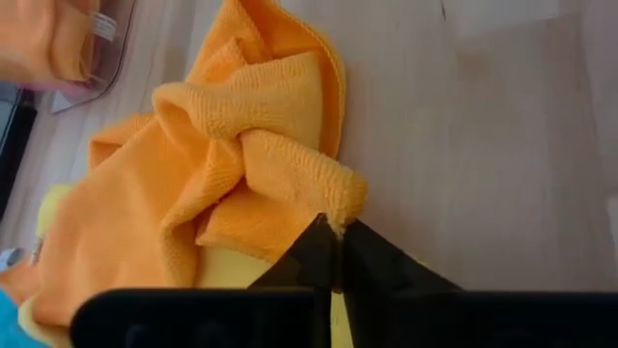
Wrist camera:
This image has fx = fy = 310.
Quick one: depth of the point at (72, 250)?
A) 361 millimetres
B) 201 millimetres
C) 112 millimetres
B
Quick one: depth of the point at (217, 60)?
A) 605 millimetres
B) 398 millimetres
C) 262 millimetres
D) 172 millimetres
D
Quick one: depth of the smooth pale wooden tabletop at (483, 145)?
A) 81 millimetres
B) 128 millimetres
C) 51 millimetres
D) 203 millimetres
B
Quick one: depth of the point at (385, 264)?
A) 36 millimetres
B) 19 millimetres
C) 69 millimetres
C
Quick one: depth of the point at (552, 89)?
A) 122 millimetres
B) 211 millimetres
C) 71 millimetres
A
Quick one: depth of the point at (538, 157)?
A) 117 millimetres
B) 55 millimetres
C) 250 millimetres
A
